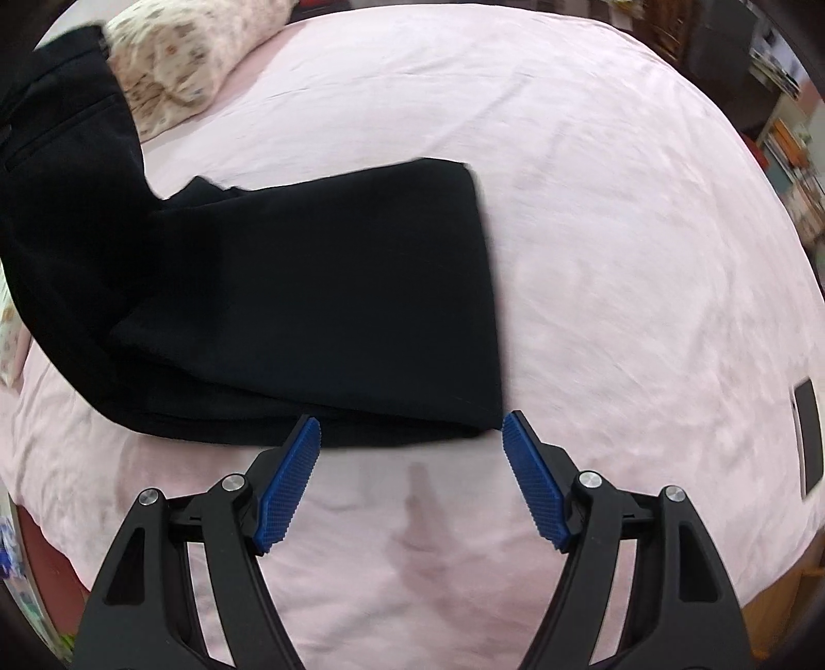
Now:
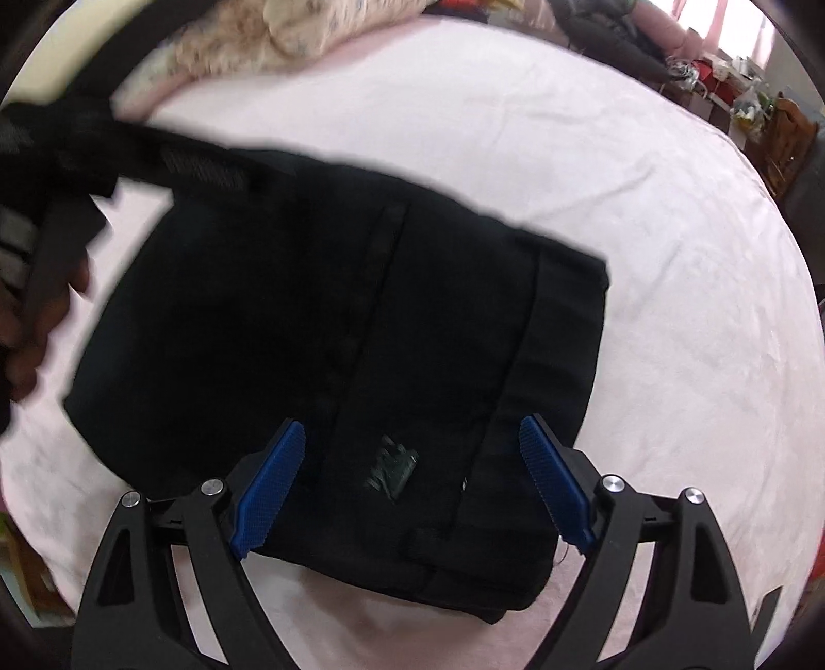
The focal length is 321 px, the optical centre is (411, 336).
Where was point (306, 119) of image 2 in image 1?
[229, 146]
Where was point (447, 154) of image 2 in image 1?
[350, 127]
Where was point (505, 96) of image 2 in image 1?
[384, 65]
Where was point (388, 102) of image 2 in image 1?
[290, 108]
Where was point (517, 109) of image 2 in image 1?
[397, 72]
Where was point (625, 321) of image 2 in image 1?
[531, 189]
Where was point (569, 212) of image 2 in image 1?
[460, 131]
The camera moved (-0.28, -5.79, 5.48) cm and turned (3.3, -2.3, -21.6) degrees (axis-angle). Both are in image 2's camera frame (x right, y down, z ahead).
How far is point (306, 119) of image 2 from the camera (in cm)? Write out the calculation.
Same point in image 1: (229, 146)
Lens distortion: too large to triangulate
Estimated depth ≈ 30.3 cm
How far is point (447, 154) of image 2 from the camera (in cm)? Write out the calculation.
Same point in image 1: (350, 127)
Lens distortion: too large to triangulate
Estimated depth ≈ 27.5 cm
